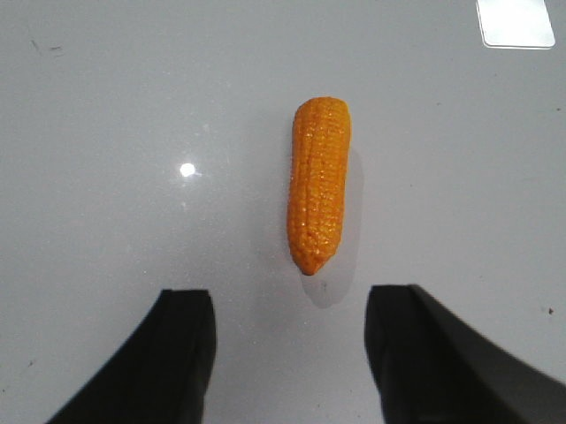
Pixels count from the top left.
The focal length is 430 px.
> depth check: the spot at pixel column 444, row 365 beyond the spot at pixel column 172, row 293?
Nope
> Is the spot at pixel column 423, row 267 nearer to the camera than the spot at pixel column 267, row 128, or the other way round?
The closer one is the spot at pixel column 423, row 267.
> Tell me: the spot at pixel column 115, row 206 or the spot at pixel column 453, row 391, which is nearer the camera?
I'd say the spot at pixel column 453, row 391.
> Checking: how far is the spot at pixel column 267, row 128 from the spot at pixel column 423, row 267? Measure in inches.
About 6.5 inches, straight-line.
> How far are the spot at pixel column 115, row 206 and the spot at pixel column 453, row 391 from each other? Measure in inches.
11.8 inches
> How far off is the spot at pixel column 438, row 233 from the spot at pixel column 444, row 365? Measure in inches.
I'd say 9.9 inches.
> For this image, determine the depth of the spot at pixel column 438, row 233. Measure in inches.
That's 12.6 inches.
